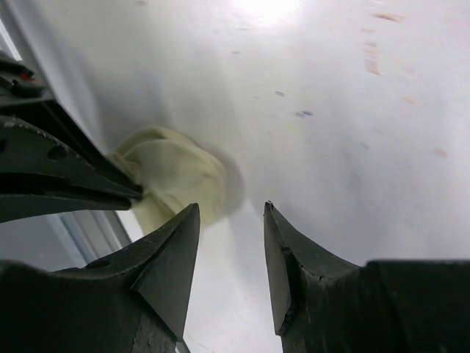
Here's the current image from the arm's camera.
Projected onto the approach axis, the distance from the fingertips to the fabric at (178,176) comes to 1.4 in.
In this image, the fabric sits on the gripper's left.
